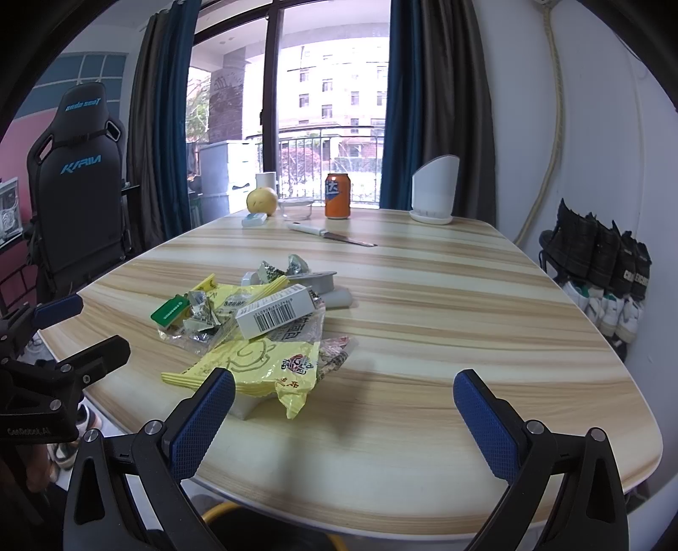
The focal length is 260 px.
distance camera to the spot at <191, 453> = 0.06 meters
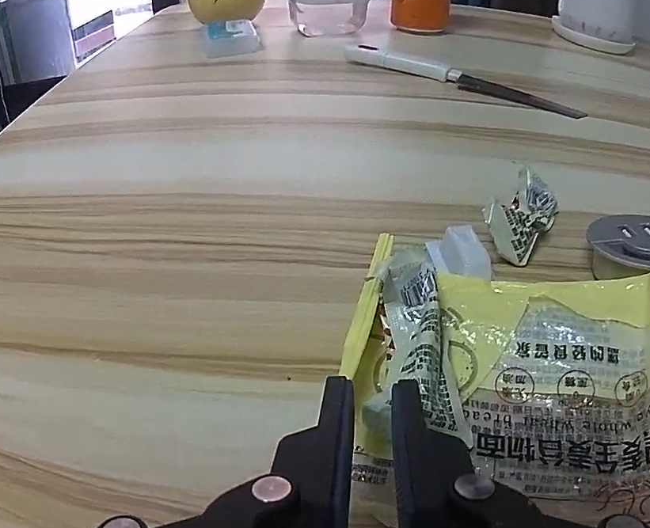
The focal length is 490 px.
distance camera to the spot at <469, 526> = 0.07 meters
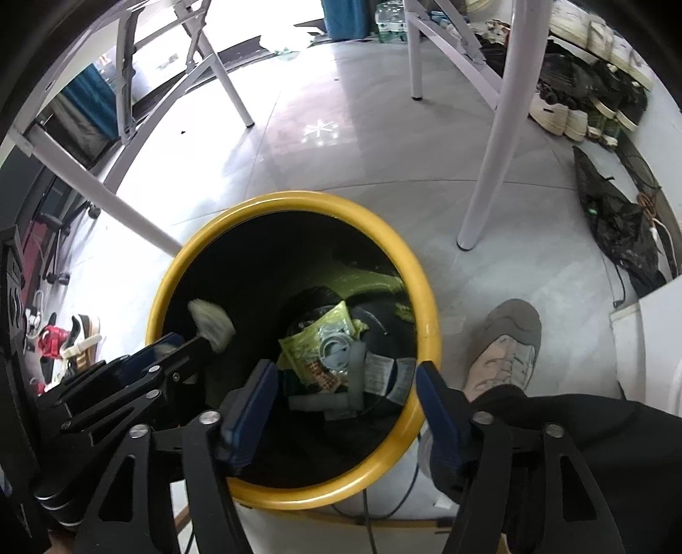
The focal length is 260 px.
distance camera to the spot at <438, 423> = 0.08 meters
